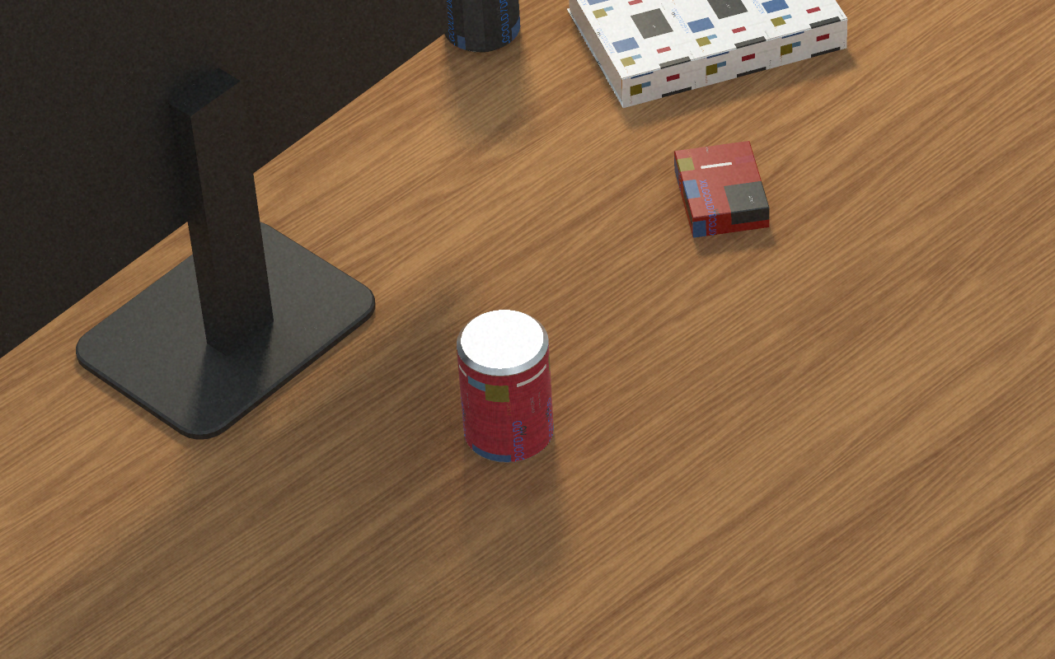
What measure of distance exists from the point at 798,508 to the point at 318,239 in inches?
20.48

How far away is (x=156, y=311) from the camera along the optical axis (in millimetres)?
2931

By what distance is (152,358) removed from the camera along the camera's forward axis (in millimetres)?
2891

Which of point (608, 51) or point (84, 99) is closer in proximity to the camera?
point (84, 99)

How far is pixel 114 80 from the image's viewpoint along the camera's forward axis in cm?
264.9

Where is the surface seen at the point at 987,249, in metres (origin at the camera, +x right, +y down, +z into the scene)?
(0.396, -0.069, 2.953)

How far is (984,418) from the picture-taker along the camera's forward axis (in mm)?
2813

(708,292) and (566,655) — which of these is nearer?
(566,655)

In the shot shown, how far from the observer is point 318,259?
2.967 m

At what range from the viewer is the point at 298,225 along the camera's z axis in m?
3.014

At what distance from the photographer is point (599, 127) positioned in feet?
10.128

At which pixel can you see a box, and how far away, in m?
(721,189), 2.986 m

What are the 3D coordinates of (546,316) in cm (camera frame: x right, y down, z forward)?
(1.6, -1.1, 291.9)

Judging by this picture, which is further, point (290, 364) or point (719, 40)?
point (719, 40)

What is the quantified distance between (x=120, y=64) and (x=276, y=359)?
346 mm

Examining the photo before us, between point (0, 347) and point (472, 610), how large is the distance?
0.424 meters

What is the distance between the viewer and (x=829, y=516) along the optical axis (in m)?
2.744

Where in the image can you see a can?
(505, 385)

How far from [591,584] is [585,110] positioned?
22.18 inches
